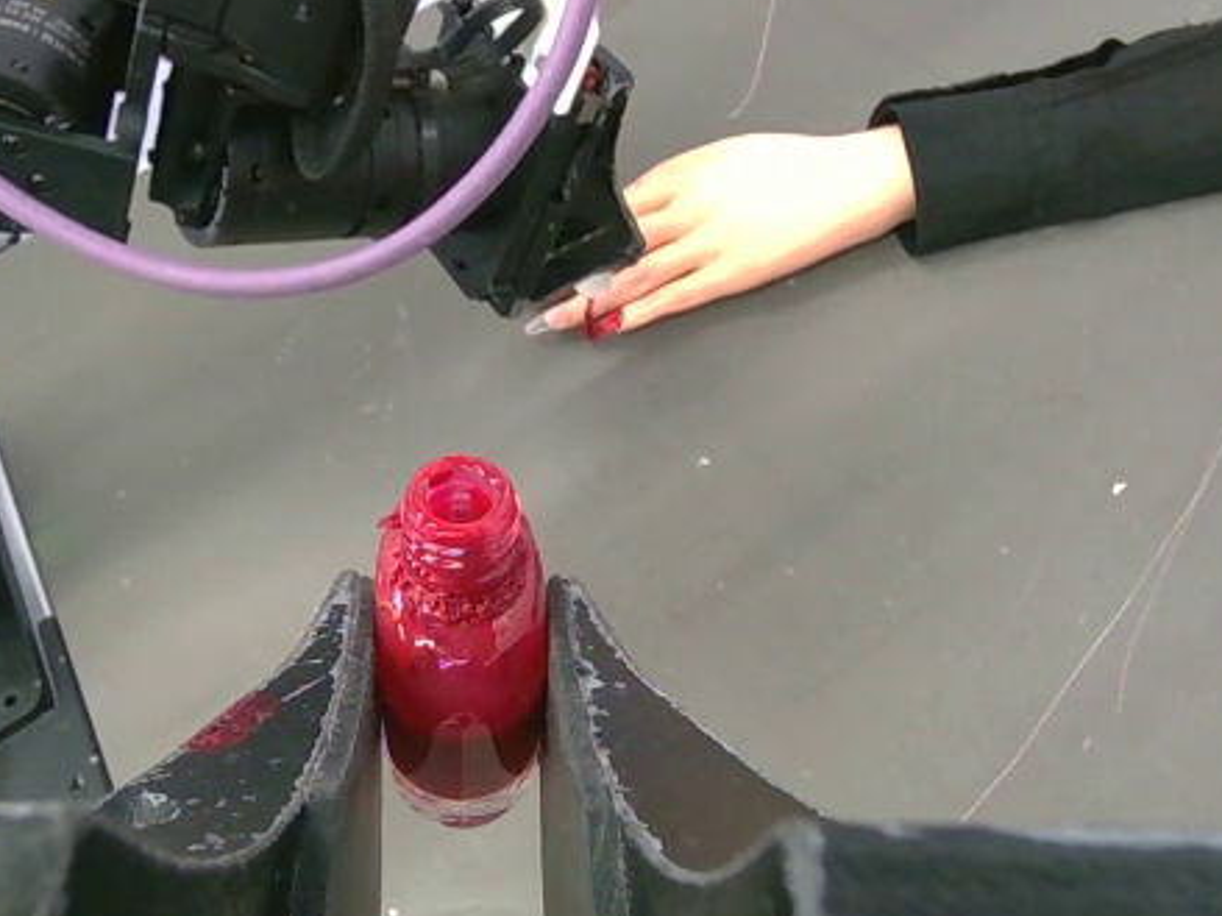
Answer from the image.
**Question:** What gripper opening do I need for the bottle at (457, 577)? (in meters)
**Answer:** approx. 0.019 m

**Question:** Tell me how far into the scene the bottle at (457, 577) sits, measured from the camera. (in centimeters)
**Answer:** approx. 11.5 cm

